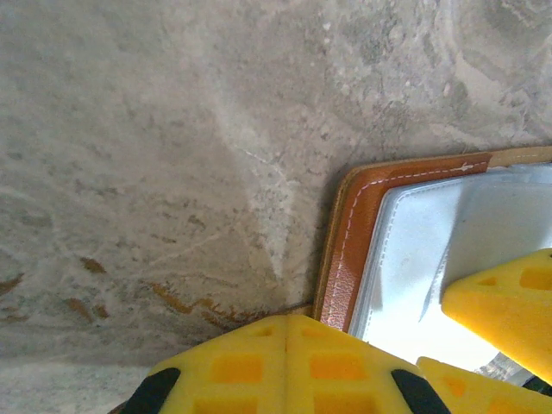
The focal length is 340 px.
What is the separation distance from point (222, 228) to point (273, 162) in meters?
0.017

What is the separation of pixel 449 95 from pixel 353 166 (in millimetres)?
33

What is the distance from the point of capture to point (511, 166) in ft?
0.375

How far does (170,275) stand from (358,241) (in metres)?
0.047

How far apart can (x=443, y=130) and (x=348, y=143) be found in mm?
33

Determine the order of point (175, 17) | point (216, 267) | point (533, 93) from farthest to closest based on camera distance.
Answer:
point (533, 93)
point (216, 267)
point (175, 17)

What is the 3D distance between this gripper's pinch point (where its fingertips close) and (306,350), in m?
0.023

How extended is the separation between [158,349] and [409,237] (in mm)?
73

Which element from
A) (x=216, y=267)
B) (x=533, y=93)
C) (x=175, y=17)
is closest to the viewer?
(x=175, y=17)

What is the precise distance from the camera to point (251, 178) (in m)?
0.068

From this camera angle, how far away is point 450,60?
8.1 cm

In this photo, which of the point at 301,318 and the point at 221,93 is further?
the point at 301,318

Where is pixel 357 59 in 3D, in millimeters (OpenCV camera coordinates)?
(16, -30, 68)

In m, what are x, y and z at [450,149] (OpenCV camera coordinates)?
(0.049, -0.017, 0.097)

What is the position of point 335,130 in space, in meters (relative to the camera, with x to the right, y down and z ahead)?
(0.012, -0.017, 0.073)

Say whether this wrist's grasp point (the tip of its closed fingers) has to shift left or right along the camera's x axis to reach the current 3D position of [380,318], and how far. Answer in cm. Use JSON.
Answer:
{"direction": "right", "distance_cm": 3.2}

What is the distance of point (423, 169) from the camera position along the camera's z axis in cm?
8.9

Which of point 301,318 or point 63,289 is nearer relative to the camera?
point 63,289

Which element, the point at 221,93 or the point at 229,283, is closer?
the point at 221,93

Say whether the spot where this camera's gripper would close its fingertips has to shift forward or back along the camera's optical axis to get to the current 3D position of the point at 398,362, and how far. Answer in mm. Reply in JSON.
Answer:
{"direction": "back", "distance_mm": 28}

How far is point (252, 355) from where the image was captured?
2.75 inches

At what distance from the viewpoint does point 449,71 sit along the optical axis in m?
0.082

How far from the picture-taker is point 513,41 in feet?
0.293

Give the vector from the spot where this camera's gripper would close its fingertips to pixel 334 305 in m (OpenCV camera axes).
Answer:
(0.014, -0.007, 0.003)

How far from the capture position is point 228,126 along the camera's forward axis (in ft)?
0.198

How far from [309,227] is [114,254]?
0.043 metres

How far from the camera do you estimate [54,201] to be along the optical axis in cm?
5.2
